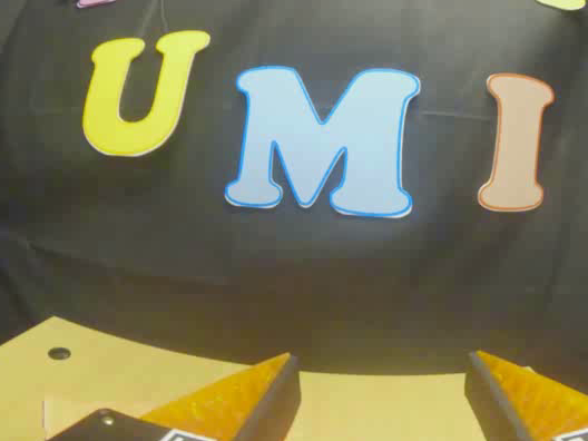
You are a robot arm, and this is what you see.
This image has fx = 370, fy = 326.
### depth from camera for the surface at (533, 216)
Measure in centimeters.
Roughly 66.0 centimeters

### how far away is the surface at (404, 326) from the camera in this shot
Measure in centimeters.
Roughly 71.3 centimeters

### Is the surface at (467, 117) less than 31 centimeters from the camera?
No

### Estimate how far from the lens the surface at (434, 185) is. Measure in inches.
Roughly 27.3 inches

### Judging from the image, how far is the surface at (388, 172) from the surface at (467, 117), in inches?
Roughly 9.1 inches

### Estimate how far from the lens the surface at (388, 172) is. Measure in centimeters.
Roughly 70.6 centimeters

